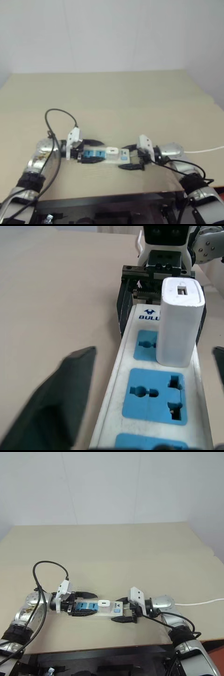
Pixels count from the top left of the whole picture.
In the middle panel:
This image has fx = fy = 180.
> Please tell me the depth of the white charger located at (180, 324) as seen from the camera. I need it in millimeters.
105 millimeters.
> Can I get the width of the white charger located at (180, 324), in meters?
0.023 meters.
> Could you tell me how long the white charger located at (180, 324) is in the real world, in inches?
2.3 inches.
